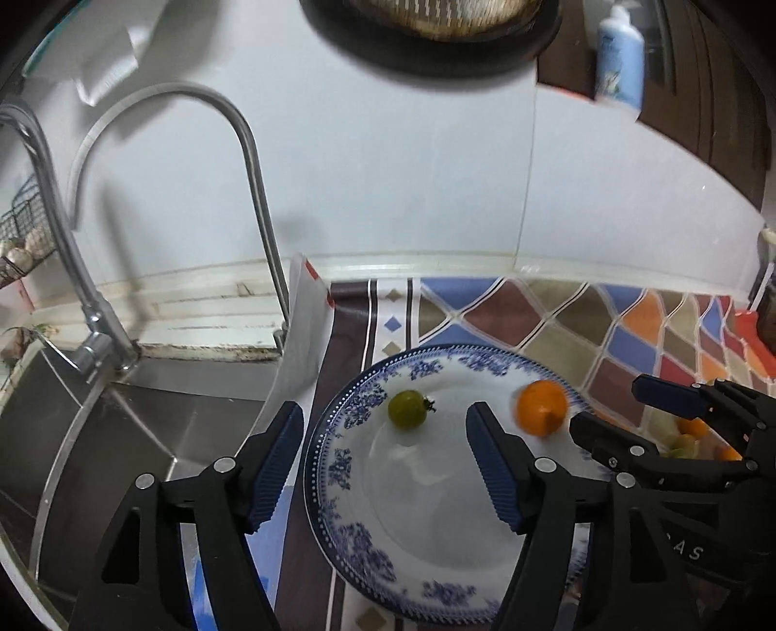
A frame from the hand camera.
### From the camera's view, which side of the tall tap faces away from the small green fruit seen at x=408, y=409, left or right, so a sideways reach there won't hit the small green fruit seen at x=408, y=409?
Left

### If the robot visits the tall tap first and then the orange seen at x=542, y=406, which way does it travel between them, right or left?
Right

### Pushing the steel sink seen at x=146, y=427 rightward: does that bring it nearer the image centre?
Yes

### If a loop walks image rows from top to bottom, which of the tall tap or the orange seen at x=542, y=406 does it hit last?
The orange

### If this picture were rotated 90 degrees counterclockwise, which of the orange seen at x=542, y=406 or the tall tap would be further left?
The tall tap

